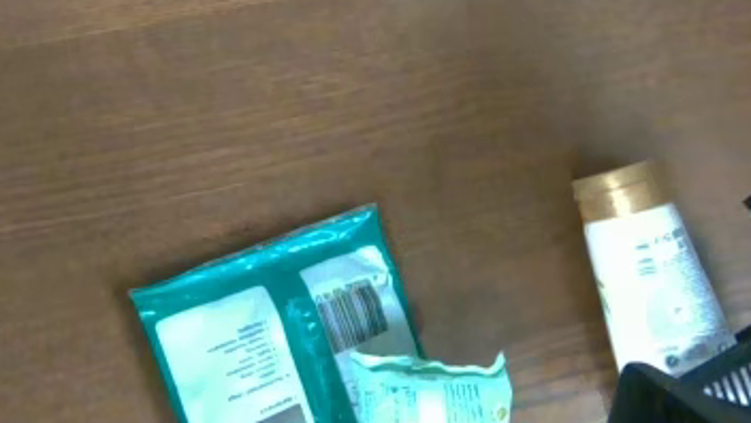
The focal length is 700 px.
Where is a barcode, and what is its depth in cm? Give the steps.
Location: (348, 306)
Endpoints: (324, 325), (380, 305)
Size in pixels = √((380 - 324)² + (325 - 305)²) = 59 px
True size ≈ 3.3 cm
Depth = focal length · true size / size in pixels = 700 · 3.3 / 59 = 39.2 cm
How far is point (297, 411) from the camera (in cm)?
34.4
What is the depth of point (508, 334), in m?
0.398
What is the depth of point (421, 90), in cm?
42.8
